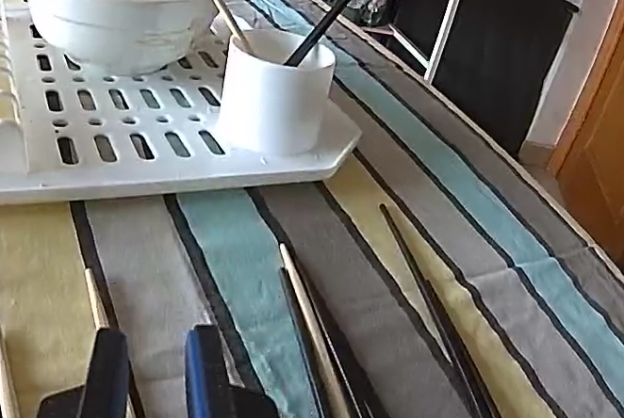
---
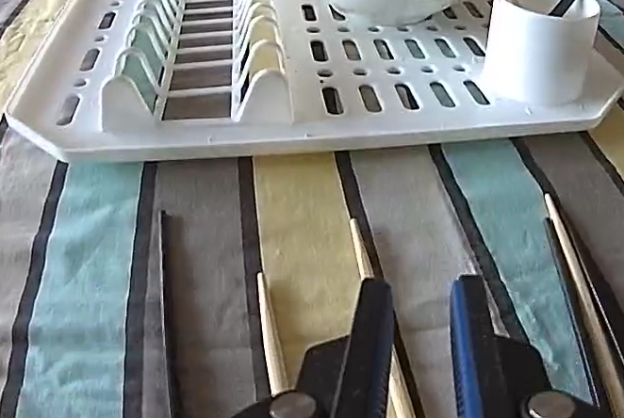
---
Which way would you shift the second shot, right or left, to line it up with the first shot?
left
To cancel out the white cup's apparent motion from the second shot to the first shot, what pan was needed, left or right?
left
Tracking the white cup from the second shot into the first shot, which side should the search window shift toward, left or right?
left
